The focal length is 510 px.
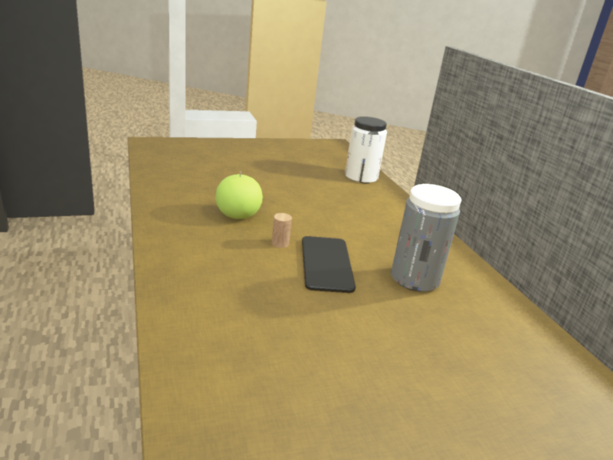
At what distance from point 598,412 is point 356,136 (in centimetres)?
71.0

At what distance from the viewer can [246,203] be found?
2.936ft

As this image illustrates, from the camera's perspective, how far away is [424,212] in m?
0.727

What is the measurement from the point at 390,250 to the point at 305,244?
0.504 ft

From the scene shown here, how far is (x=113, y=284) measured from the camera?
1780 millimetres

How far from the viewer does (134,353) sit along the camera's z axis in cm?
149.2

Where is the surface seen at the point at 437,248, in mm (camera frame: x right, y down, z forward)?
(193, 28, 747)

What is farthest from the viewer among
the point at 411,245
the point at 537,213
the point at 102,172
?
the point at 102,172

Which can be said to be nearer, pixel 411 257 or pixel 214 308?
pixel 214 308

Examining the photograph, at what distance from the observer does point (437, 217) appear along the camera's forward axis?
722 millimetres

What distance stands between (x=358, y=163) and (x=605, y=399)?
0.676m

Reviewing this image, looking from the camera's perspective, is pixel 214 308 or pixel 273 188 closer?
pixel 214 308

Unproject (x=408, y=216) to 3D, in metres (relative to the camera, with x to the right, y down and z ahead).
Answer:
(0.149, -0.020, 0.751)

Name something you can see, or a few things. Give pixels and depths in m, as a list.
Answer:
- phone [327, 265]: 0.810 m
- cylinder [281, 230]: 0.845 m
- jar [365, 149]: 1.123 m

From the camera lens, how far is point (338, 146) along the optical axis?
1.391 m

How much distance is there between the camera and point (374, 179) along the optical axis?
116.6 centimetres

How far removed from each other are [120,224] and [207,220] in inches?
54.52

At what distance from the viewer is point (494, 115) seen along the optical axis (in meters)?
1.252
